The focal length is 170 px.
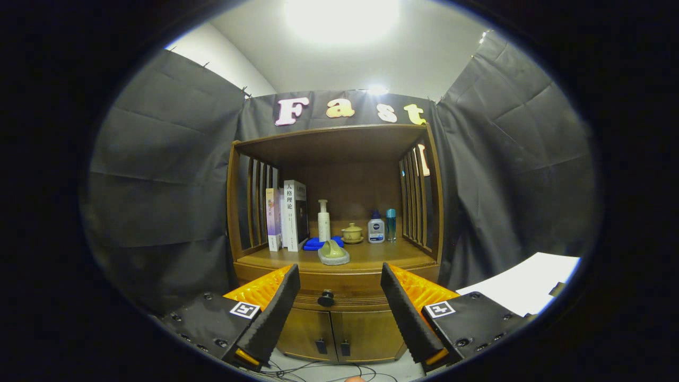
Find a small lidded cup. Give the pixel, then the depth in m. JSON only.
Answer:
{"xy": [353, 233], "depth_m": 0.615}

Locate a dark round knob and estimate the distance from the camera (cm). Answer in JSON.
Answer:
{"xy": [325, 298], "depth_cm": 32.8}

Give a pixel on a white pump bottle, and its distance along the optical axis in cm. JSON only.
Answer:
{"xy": [324, 220], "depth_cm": 61.8}

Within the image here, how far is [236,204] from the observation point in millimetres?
431

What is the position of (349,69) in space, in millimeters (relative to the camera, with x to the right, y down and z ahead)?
(79, -2280, 1956)

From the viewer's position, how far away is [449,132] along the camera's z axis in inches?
46.00

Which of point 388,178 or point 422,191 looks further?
point 388,178

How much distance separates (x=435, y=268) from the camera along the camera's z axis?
0.340 m

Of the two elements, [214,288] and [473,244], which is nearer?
[214,288]

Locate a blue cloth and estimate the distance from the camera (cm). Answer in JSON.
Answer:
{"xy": [316, 243], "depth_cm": 56.1}

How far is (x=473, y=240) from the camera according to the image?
32.21 inches

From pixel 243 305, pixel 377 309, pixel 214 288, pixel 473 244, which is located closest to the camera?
pixel 243 305

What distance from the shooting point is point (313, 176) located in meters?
0.740

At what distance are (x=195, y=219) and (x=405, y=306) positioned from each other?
3.513ft

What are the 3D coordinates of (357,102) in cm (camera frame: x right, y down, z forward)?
(11.7, -94.6, 128.8)

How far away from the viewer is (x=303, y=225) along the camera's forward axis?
0.617 meters

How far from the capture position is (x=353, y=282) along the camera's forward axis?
35.4 cm

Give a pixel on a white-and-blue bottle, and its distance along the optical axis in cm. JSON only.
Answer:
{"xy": [375, 228], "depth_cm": 61.0}

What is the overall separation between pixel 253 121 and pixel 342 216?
1213mm

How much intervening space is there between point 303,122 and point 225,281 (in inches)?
56.13

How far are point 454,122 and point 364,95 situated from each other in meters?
0.835

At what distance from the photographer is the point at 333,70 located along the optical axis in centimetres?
200.3

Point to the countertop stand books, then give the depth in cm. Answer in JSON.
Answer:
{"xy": [288, 215], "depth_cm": 53.8}
